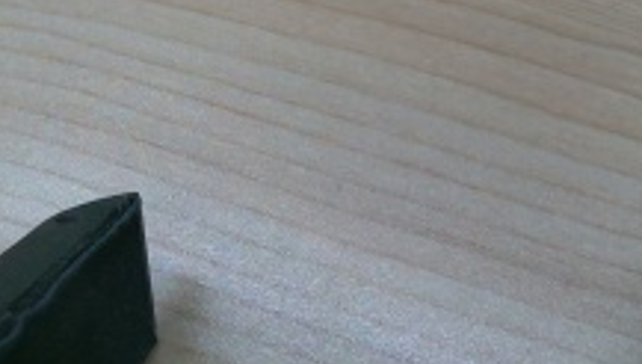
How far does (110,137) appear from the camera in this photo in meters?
0.119

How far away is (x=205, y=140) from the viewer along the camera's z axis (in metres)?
0.117

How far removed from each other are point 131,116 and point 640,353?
0.310 ft

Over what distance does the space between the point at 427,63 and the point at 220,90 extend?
39 millimetres

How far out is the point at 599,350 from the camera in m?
0.094

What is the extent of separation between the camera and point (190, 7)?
0.427 feet

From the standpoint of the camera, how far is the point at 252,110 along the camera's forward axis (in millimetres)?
118

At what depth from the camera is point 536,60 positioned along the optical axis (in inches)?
4.61

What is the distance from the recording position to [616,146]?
0.108 metres

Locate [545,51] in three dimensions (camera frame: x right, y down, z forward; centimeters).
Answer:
(4.3, -2.5, 11.8)

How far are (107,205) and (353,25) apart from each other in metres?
0.063

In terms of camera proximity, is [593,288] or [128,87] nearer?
[593,288]

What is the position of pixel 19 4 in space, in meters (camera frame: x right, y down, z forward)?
(-0.060, -0.036, 0.134)

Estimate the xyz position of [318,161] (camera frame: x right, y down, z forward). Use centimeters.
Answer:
(0.0, -0.4, 11.3)

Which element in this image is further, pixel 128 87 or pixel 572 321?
pixel 128 87

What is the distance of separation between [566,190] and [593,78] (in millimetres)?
24

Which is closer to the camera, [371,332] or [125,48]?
[371,332]

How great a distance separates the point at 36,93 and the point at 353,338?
0.075 metres

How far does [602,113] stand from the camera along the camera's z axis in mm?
111

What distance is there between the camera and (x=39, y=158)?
0.118 m
